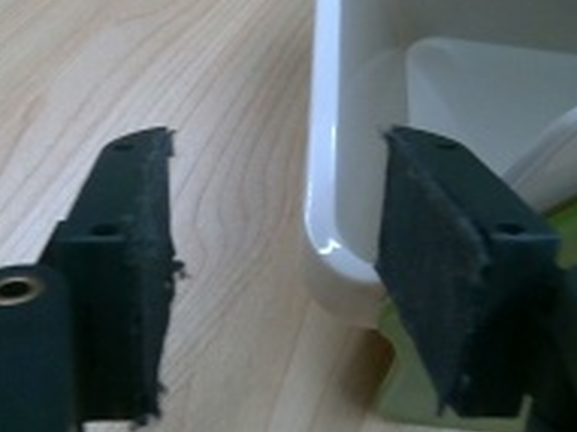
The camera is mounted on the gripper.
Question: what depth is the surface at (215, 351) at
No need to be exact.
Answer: 0.18 m

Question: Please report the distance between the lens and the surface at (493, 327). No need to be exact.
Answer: 0.08 m

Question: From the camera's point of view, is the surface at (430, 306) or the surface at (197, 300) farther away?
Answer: the surface at (197, 300)

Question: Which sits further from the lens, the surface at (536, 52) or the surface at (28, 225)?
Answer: the surface at (536, 52)

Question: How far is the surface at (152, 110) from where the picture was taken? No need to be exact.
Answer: 0.22 m

